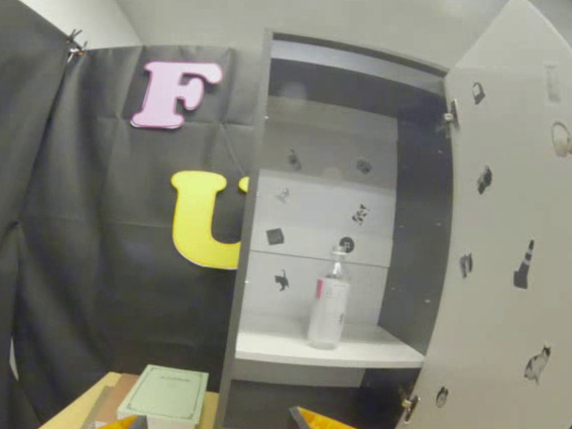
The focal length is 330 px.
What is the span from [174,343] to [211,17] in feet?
9.577

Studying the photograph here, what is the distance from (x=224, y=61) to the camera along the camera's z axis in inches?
45.62

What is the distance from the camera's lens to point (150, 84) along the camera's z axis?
1075mm

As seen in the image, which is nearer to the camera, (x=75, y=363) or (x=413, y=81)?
(x=413, y=81)

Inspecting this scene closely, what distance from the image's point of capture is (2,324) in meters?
0.658

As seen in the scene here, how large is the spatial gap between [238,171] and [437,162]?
63.3 centimetres

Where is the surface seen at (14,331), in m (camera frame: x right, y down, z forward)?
(-0.915, 0.435, 0.738)

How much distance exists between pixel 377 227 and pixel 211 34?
2803 mm

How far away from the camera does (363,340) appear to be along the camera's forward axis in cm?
61.8

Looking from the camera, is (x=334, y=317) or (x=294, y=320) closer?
(x=334, y=317)

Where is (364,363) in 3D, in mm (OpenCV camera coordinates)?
(147, 279, 487)

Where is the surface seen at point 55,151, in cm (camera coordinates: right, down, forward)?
(-78.6, -28.6, 90.9)

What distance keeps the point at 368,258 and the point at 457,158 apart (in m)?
0.382

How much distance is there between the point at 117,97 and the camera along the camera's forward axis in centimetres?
103.5

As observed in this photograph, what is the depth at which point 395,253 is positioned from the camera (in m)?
0.773

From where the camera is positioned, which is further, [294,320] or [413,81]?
[294,320]

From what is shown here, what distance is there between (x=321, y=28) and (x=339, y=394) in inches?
114.91

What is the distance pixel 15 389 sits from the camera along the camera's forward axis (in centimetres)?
67.4

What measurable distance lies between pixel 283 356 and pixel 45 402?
1.028 meters

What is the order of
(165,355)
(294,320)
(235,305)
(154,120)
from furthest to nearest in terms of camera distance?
(154,120) → (165,355) → (294,320) → (235,305)

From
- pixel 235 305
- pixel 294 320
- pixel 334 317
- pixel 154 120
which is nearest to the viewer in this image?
pixel 235 305

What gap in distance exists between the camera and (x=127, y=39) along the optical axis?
2258 millimetres

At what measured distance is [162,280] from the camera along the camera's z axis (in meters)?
0.914
